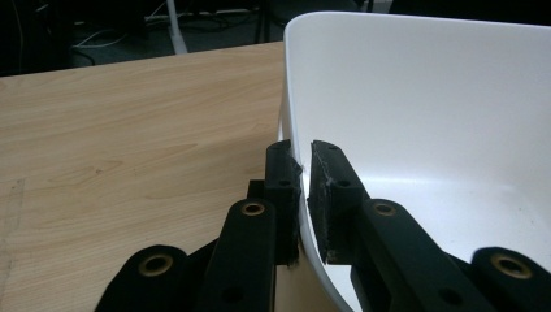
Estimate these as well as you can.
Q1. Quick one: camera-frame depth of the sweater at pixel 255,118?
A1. Not in frame.

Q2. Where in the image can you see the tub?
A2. 441,117

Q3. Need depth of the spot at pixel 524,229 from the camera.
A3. 23.9 cm.

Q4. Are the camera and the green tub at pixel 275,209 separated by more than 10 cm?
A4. Not in frame.

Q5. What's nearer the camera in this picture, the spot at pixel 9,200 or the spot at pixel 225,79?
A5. The spot at pixel 9,200.

